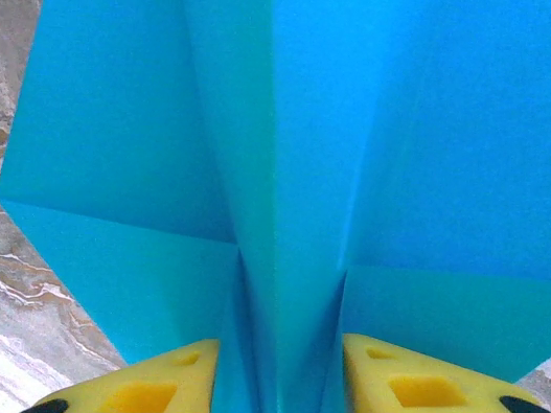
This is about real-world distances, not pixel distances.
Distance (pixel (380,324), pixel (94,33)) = 8.1 cm.
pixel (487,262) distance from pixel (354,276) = 2.4 cm.
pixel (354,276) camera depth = 7.9 cm.
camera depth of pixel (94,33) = 8.2 cm.
